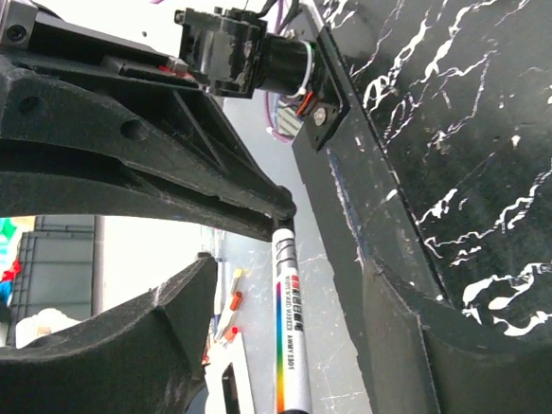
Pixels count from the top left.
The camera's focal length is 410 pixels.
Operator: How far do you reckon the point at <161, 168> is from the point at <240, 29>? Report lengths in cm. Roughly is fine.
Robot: 28 cm
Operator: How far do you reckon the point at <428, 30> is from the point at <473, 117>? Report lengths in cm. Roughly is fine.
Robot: 9 cm
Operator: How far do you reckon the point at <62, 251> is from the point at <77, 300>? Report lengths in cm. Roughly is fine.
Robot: 29 cm
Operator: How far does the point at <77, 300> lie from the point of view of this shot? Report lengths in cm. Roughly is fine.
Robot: 206 cm
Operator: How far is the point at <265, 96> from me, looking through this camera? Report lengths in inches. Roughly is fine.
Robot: 24 in
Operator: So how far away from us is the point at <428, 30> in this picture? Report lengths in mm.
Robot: 310 mm
